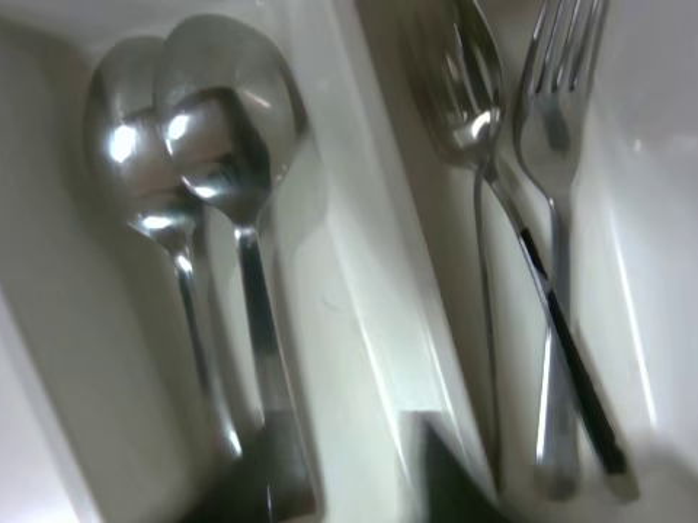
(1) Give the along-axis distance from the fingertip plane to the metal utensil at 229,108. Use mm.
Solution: Approx. 80 mm.
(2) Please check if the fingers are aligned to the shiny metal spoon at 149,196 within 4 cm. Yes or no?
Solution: No.
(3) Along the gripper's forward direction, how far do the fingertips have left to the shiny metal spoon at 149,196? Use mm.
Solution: Approx. 68 mm.
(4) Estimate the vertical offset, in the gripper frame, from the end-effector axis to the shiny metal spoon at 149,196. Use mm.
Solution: Up by 28 mm.
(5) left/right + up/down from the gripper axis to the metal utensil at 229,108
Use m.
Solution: Left by 0.036 m; up by 0.053 m.
